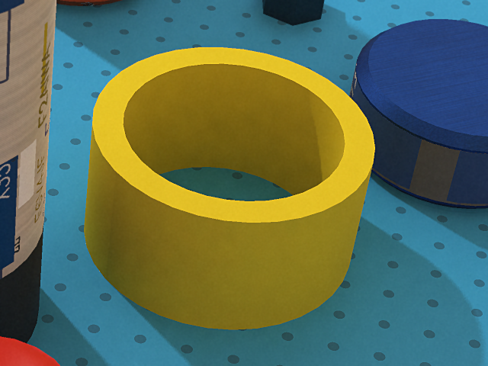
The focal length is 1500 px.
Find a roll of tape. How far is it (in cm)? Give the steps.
Pixel: (216, 239)
Edge pixels: (88, 176), (363, 201)
Size in pixels = sqrt((363 - 88)^2 + (201 - 176)^2) = 276 px
Real size ≈ 9.3 cm
Depth = focal length * real size / size in pixels = 1500 * 9.3 / 276 = 50.5 cm
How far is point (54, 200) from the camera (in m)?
0.543
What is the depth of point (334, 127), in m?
0.525
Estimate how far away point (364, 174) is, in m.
0.500
